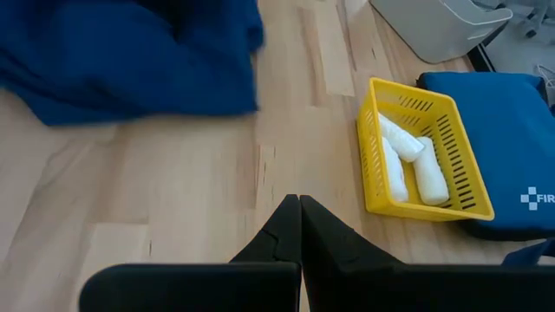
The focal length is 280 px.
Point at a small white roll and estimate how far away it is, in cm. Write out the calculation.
Location: (430, 178)
Edge pixels: (415, 174), (439, 168)
Span in the image = √((439 - 415)² + (174 - 168)²) = 25 px
True span ≈ 2.5 cm
Distance = focal length × true span / span in the image = 280 × 2.5 / 25 = 28.0 cm
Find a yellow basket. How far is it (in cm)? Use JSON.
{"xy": [421, 109], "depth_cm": 34.1}
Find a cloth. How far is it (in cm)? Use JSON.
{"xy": [105, 61], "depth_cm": 24.3}
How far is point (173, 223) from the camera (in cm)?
24.2
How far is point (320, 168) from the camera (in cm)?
30.6
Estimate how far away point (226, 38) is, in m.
0.283
